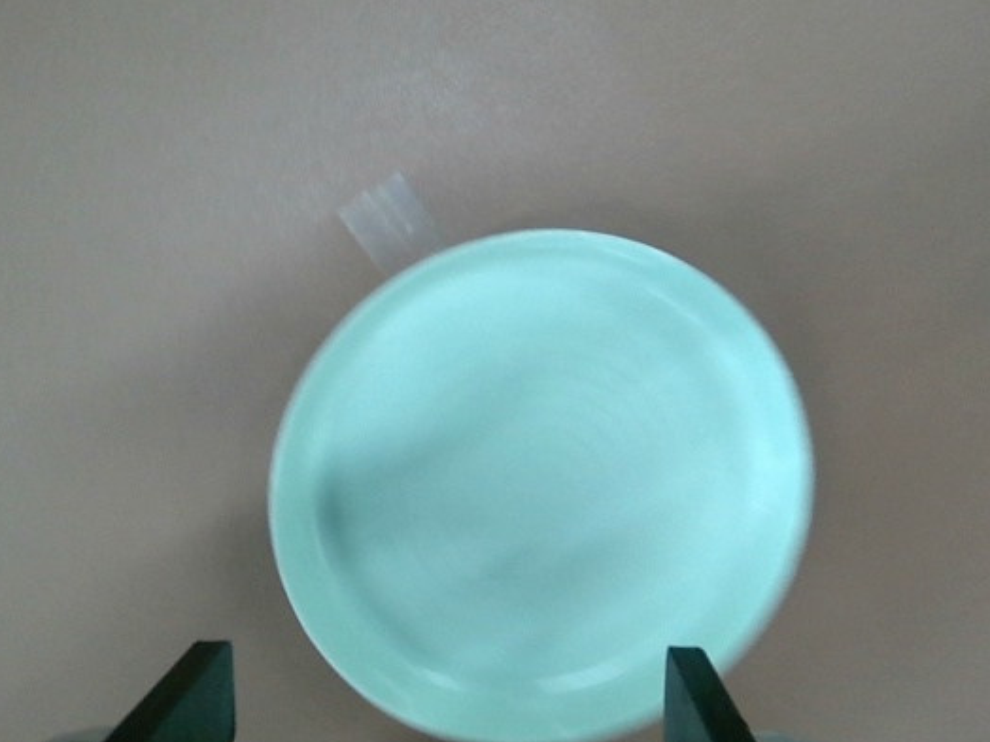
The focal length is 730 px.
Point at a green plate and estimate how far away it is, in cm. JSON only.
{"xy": [543, 471], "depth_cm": 24.8}
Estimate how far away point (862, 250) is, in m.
0.257
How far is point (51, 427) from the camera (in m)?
0.237
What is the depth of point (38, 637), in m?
0.247
